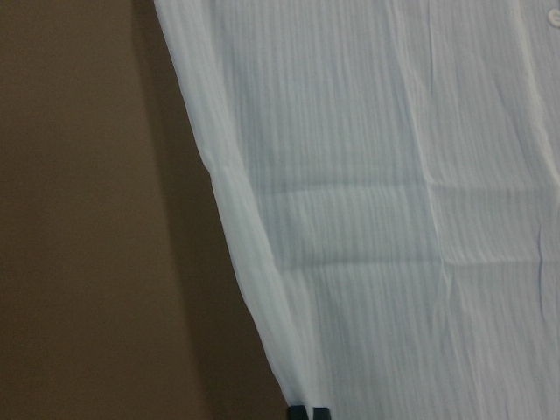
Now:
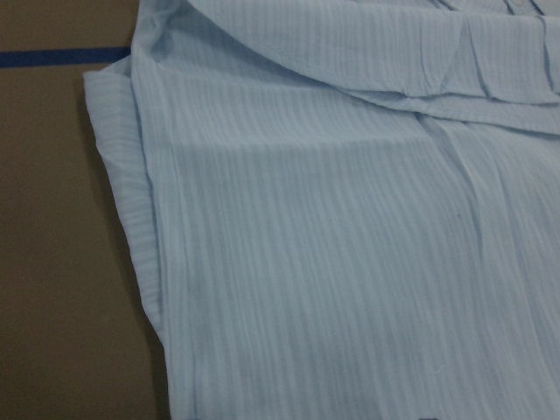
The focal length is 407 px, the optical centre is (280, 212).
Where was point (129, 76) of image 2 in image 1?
out of view
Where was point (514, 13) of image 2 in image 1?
out of view
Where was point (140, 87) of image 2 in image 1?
out of view
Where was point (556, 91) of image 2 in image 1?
out of view
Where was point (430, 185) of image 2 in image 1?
out of view
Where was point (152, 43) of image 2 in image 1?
out of view
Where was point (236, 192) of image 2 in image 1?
out of view
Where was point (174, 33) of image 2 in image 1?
out of view
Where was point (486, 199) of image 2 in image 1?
out of view
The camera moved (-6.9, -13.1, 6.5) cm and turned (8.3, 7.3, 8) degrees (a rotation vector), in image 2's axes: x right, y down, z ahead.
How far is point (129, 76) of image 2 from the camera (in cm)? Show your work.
In image 1: out of view, so can't triangulate
Depth ≈ 20.7 cm
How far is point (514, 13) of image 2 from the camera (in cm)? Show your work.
In image 1: out of view, so can't triangulate
Depth ≈ 29.0 cm
